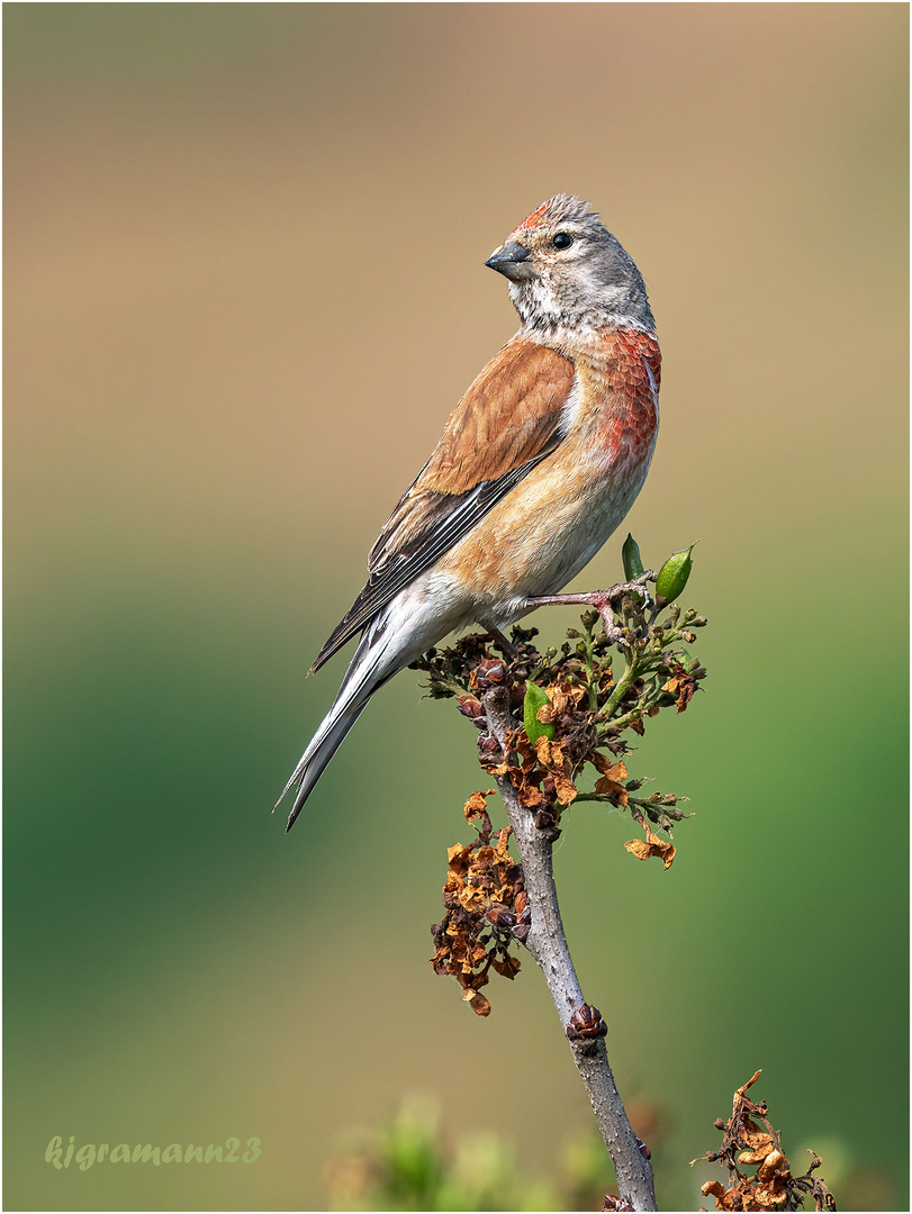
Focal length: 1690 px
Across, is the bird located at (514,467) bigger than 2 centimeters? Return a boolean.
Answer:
True
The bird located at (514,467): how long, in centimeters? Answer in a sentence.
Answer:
The length of the bird located at (514,467) is about 12.7 centimeters.
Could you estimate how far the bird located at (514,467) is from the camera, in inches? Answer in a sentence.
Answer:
In camera coordinates, the bird located at (514,467) has a depth of 12.7 inches.
